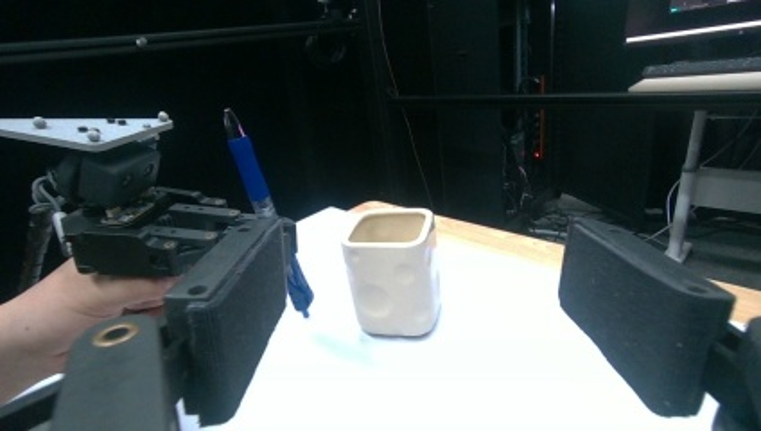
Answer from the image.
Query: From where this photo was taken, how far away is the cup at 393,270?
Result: 34.9cm
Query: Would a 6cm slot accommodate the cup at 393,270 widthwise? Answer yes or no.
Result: no
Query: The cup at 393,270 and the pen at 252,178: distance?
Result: 16.4cm
